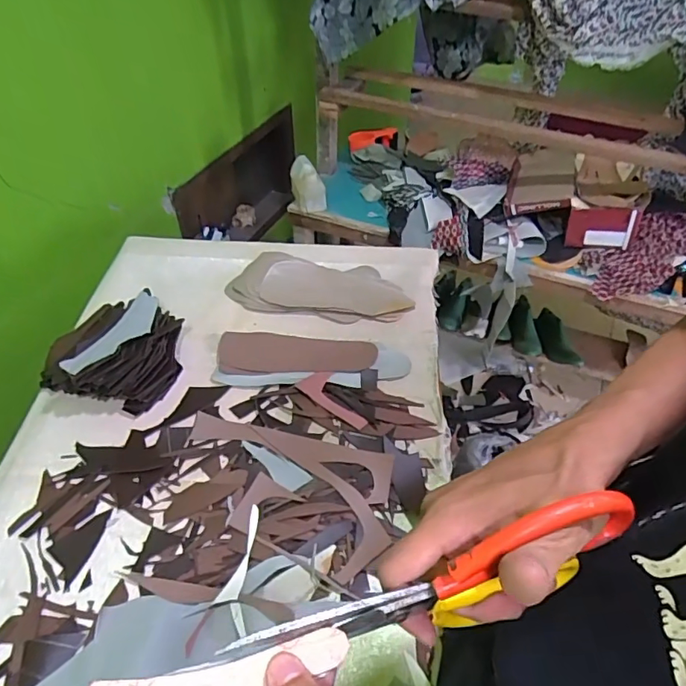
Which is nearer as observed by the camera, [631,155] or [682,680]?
[682,680]

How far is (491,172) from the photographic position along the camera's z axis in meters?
1.25

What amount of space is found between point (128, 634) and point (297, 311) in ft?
1.67

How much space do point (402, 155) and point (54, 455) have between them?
1.11 m

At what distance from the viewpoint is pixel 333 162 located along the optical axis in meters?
1.38

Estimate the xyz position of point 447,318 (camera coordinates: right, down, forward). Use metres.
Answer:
(0.301, -0.072, 1.468)

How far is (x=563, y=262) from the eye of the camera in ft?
3.71

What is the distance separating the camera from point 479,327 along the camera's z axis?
143.1 centimetres

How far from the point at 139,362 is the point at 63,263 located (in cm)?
61.2

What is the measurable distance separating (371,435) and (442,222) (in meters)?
0.62

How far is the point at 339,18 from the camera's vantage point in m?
1.06

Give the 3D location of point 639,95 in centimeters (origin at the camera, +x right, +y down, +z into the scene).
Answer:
(68.1, -56.9, 117.2)

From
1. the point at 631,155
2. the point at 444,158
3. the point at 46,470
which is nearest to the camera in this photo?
the point at 46,470

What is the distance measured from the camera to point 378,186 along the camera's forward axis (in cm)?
128.9

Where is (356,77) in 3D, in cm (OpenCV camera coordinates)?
(3.4, -65.2, 125.6)

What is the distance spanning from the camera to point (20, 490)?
2.139 feet

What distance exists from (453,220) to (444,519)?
97.1 cm

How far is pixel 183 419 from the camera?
725 mm

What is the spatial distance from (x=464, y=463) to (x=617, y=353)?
0.55 m

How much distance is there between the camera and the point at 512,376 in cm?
165.3

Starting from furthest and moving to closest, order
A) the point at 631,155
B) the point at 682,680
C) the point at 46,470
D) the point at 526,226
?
the point at 526,226 > the point at 631,155 > the point at 46,470 > the point at 682,680

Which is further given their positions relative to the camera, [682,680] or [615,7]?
[615,7]

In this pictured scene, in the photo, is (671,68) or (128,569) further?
(671,68)
